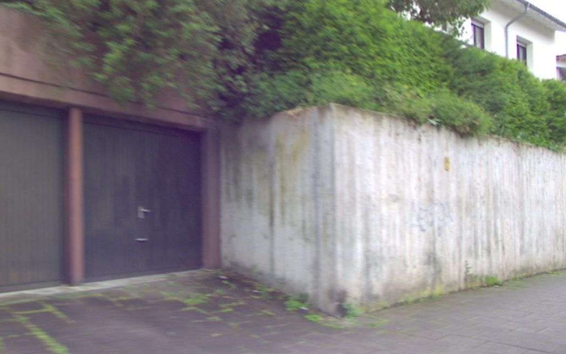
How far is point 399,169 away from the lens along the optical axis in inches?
321

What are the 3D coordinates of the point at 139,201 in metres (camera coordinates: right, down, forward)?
(-2.15, 0.35, 7.90)

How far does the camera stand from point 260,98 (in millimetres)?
8191

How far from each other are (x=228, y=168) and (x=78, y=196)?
285cm

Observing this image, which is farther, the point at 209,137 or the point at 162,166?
the point at 209,137

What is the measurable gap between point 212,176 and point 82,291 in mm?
3208

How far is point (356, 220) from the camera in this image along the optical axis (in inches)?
287

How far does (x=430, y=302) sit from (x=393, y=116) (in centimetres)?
271

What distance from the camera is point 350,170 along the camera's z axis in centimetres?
728

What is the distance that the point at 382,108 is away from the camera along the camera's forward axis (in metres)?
8.32

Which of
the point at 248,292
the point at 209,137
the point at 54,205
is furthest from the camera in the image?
the point at 209,137

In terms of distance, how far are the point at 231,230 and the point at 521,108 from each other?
25.1 ft

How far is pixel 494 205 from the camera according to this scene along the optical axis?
10558 mm

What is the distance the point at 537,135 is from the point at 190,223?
27.4 ft

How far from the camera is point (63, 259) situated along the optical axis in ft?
22.1

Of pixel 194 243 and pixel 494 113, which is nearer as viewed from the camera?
pixel 194 243

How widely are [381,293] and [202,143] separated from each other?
3.72 metres

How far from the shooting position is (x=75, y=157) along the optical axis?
680 cm

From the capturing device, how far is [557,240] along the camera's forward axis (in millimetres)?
12958

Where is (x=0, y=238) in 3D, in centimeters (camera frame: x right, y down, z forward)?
(-334, 70, 605)

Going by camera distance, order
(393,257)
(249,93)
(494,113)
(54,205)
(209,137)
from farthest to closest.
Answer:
1. (494,113)
2. (209,137)
3. (249,93)
4. (393,257)
5. (54,205)

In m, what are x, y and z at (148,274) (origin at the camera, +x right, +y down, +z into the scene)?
(-2.01, 1.40, 7.85)

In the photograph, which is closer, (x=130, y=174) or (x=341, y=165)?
(x=341, y=165)
